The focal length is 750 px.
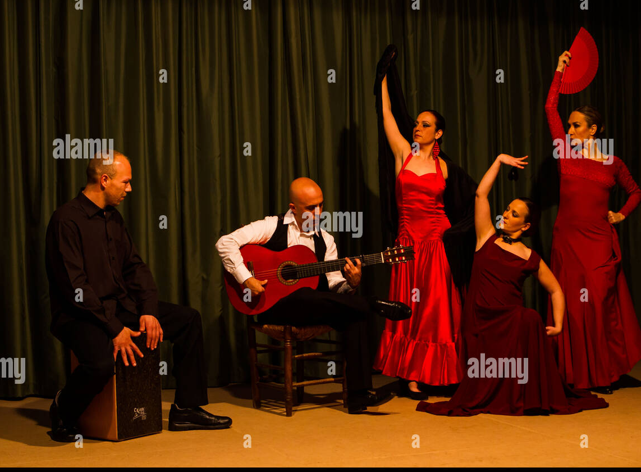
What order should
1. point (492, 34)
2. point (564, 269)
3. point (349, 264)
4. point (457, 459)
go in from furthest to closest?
point (492, 34)
point (564, 269)
point (349, 264)
point (457, 459)

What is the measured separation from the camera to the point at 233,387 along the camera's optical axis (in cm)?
460

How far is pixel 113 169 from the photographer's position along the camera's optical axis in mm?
3447

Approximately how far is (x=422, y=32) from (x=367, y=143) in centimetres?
88

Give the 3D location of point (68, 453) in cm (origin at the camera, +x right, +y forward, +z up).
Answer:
(-105, 312, -90)

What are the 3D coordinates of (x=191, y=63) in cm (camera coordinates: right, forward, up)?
(-79, 463, 106)

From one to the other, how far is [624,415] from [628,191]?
1560 millimetres

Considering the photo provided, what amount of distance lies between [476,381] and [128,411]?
1729 millimetres

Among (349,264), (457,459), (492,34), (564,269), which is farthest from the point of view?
(492,34)

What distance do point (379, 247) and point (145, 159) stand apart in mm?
1602

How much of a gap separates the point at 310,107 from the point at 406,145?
0.84 metres

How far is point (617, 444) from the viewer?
3.12 meters

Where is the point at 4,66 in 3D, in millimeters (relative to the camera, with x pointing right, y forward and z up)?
(-1806, 4335, 969)

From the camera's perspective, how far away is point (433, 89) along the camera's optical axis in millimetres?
5124

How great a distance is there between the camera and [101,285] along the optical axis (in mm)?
3413

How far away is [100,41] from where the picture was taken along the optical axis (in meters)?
4.44

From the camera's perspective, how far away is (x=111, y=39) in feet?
14.7

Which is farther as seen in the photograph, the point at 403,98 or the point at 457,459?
the point at 403,98

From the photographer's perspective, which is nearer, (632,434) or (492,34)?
(632,434)

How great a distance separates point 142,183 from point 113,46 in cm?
82

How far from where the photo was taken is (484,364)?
12.7ft

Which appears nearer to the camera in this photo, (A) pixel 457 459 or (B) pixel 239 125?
(A) pixel 457 459

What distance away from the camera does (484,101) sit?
5218 millimetres
